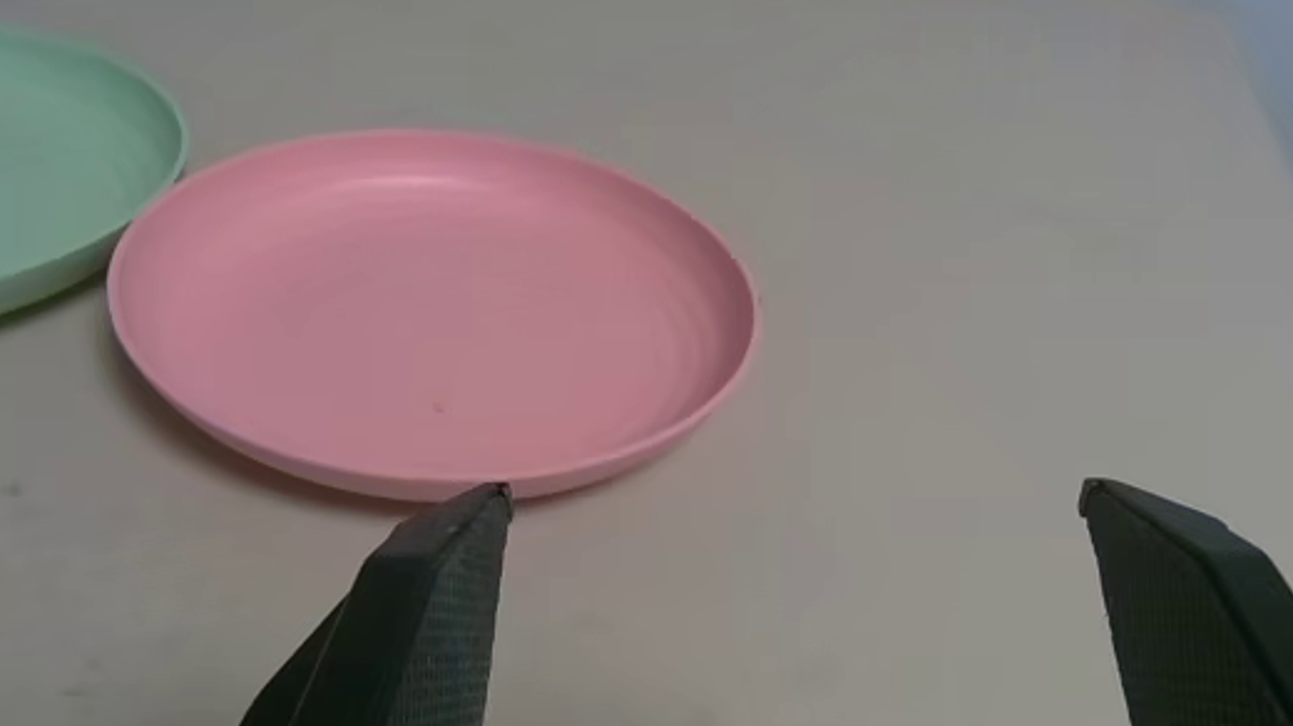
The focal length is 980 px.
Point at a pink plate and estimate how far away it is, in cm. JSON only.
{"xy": [436, 309], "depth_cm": 31.6}
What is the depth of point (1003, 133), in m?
0.514
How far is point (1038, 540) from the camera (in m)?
0.296
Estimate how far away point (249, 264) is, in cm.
31.2
